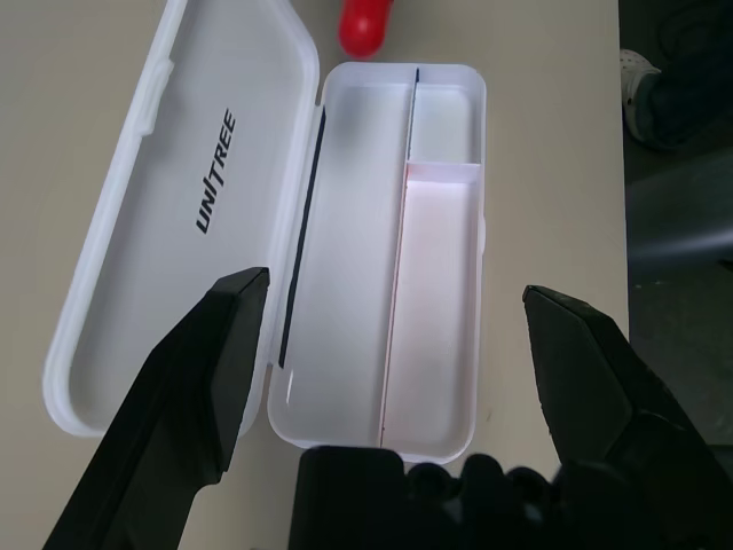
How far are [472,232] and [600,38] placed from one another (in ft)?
0.462

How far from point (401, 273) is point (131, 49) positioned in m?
0.232

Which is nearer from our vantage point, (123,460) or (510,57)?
(123,460)

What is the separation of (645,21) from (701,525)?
1.658 metres

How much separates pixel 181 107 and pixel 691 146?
4.354ft

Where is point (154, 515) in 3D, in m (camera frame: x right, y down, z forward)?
(-0.033, 0.038, 0.071)

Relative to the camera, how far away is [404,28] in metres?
0.270

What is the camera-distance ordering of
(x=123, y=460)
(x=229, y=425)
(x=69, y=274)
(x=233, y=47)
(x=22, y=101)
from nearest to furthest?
(x=123, y=460) → (x=229, y=425) → (x=233, y=47) → (x=69, y=274) → (x=22, y=101)

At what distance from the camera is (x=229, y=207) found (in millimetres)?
189

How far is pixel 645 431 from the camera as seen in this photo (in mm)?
73

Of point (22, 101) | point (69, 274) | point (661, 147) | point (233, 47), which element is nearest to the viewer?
point (233, 47)

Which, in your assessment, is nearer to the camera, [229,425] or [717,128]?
[229,425]

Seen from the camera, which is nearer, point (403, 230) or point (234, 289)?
point (234, 289)

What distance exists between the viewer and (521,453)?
18.2cm

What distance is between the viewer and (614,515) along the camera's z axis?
0.182 feet

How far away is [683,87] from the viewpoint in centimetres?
98.0

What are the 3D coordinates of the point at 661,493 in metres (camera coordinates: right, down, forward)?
(0.045, 0.033, 0.068)

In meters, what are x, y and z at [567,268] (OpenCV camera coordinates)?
(0.093, -0.004, 0.207)

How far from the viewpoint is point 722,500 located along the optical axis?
0.061 metres

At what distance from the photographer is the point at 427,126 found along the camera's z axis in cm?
24.1

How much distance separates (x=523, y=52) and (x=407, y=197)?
0.371ft

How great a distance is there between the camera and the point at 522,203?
8.71 inches

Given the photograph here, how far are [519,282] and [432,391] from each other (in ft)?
0.211
